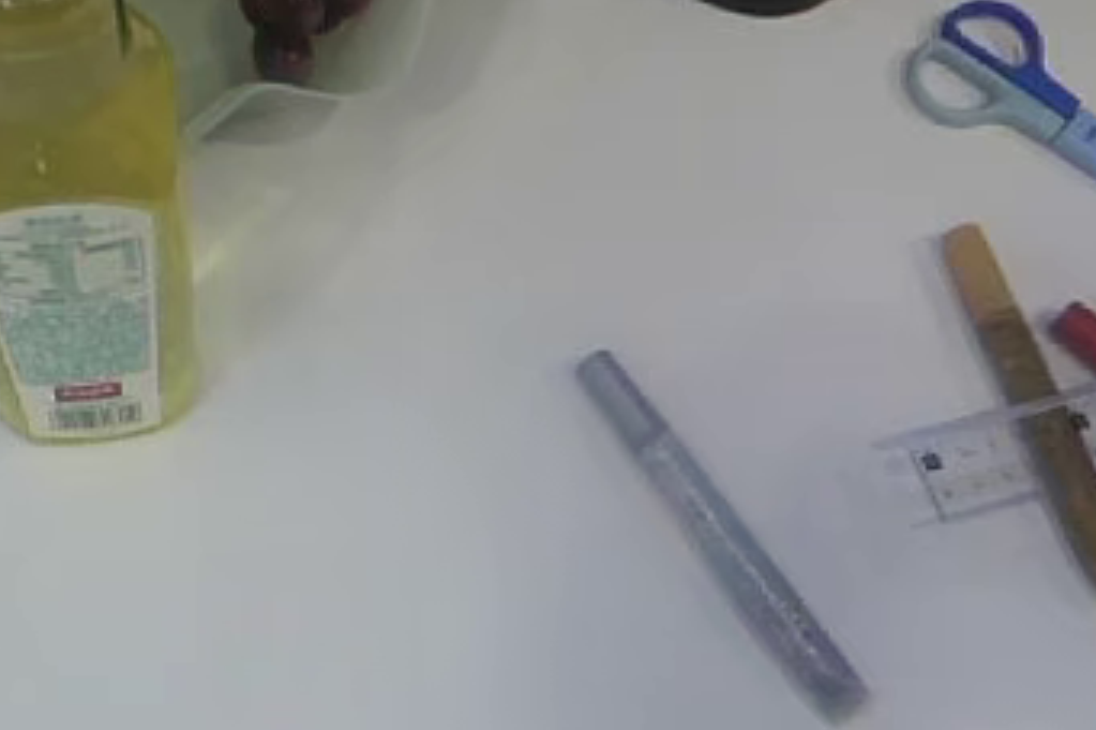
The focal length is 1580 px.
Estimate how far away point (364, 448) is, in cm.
46.8
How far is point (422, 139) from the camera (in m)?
0.513
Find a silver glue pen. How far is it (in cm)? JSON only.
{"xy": [776, 615], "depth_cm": 45.1}
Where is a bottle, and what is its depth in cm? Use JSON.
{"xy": [40, 114], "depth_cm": 32.8}
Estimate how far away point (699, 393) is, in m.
0.486
